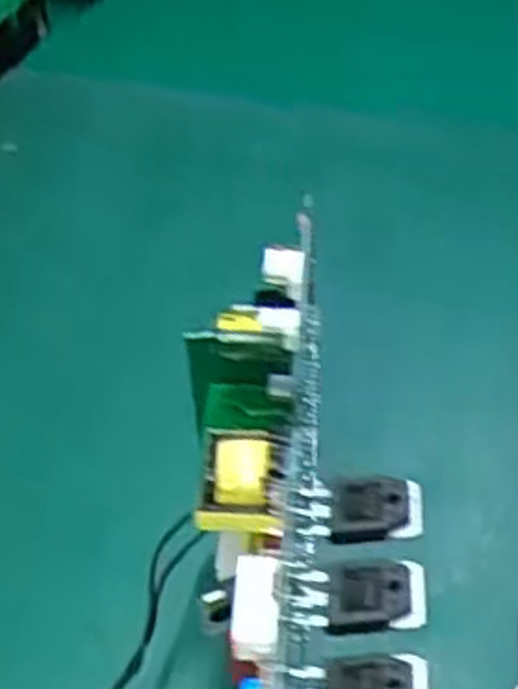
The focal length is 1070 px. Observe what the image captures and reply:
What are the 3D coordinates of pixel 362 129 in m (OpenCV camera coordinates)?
(0.052, -0.103, 0.543)

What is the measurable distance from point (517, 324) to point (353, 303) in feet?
0.23

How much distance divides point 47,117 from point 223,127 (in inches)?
3.35

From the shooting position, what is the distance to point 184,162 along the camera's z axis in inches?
21.15

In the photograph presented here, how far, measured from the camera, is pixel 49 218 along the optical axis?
497mm

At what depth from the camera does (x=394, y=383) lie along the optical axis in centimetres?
43.0

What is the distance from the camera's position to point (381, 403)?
0.42 metres

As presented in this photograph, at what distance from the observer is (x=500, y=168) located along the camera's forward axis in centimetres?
52.0

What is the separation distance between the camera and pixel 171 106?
566 millimetres

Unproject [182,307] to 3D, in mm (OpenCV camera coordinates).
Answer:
(-31, -14, 460)

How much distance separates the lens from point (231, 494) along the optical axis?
25.0cm

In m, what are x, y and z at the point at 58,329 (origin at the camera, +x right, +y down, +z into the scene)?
(-0.080, -0.004, 0.449)

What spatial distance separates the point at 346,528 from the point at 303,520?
1.1 cm

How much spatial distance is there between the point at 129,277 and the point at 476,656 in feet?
0.75

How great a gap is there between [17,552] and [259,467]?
0.15 meters

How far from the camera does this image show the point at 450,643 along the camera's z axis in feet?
1.10

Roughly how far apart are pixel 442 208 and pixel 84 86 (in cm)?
19.7

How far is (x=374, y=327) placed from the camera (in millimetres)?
464
